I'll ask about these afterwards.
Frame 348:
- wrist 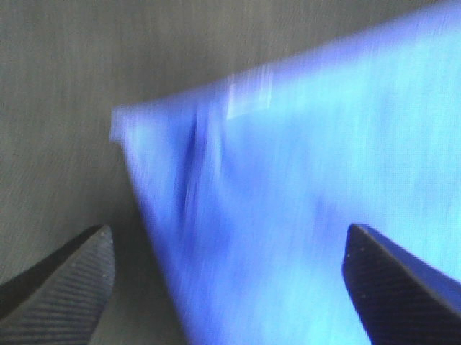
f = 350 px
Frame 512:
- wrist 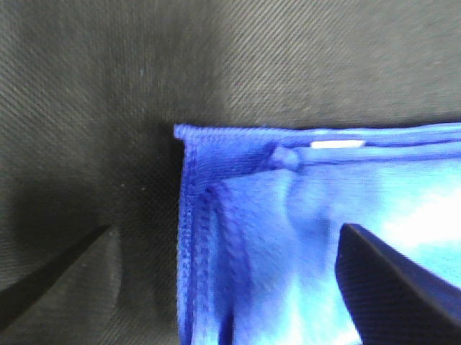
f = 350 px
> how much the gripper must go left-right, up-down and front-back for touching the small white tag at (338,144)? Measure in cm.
Right by 4.6 cm, then up by 2.4 cm, then forward by 4.0 cm.
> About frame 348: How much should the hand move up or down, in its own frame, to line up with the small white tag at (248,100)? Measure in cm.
Up by 3.4 cm.
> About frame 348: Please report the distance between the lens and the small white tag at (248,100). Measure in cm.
18.9 cm.
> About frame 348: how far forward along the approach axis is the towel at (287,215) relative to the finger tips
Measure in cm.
5.6 cm.
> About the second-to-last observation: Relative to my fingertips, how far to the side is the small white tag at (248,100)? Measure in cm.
Right by 1.2 cm.
